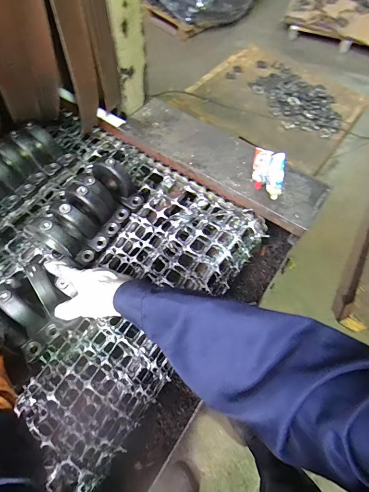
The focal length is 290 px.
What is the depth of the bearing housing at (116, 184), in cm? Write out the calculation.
Edge pixels: (98, 160), (131, 197)
Real size ≈ 10.7 cm
Size in pixels = √((131 − 98)² + (197 − 160)²) = 50 px
Depth = focal length × real size / size in pixels = 290 × 10.7 / 50 = 62.1 cm
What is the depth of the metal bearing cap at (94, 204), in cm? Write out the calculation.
Edge pixels: (70, 181), (112, 215)
Real size ≈ 10.9 cm
Size in pixels = √((112 − 70)² + (215 − 181)²) = 54 px
Depth = focal length × real size / size in pixels = 290 × 10.9 / 54 = 58.5 cm
